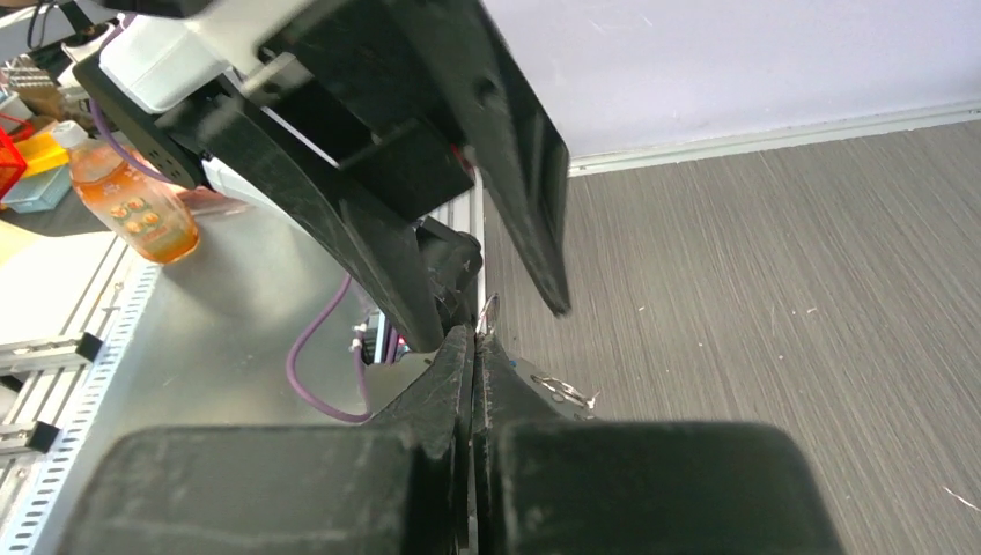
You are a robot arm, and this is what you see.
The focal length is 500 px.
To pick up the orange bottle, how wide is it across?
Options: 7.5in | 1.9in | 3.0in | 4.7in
3.0in
